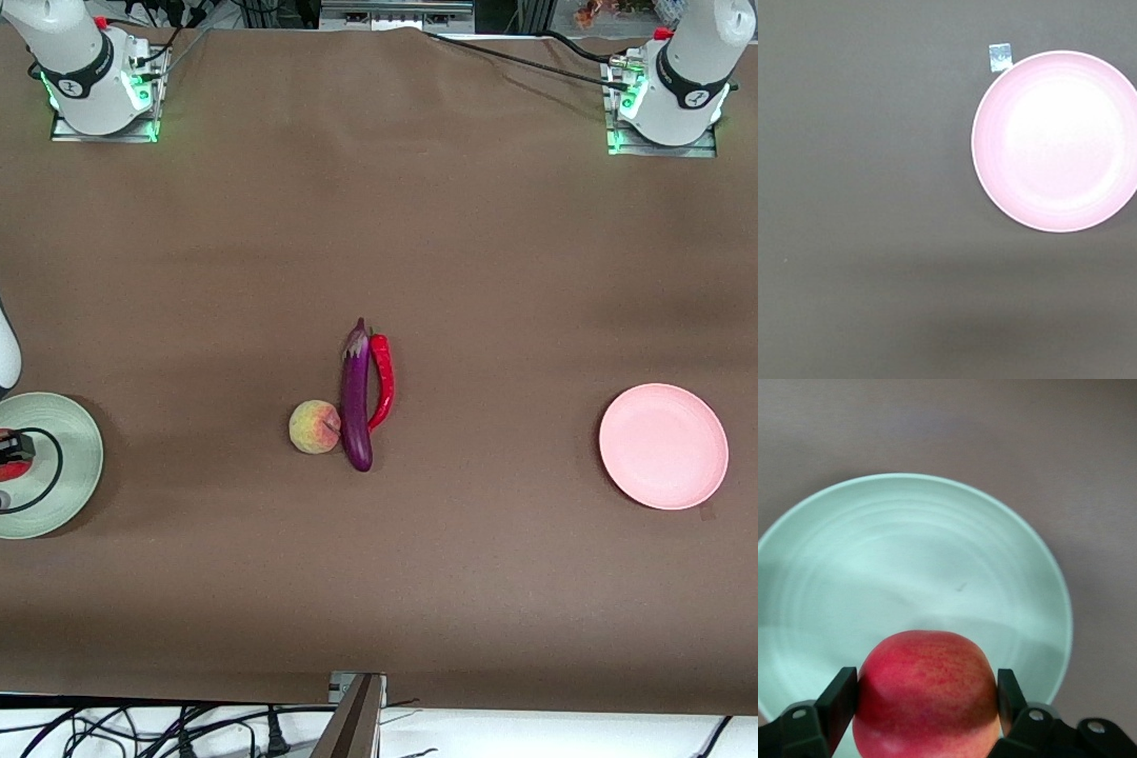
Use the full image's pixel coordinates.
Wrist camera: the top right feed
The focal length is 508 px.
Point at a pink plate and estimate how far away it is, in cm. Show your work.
Pixel: (1061, 141)
Opposite edges: (1052, 231), (1069, 52)
Span in the image = √((1069 - 1052)² + (231 - 52)²) = 180 px
Real span ≈ 19.8 cm
Depth = focal length × real span / span in the image = 508 × 19.8 / 180 = 55.9 cm
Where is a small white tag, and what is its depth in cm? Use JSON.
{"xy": [1000, 54], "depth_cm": 56.3}
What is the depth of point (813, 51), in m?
0.562
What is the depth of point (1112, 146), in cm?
57.6
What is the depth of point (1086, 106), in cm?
56.9
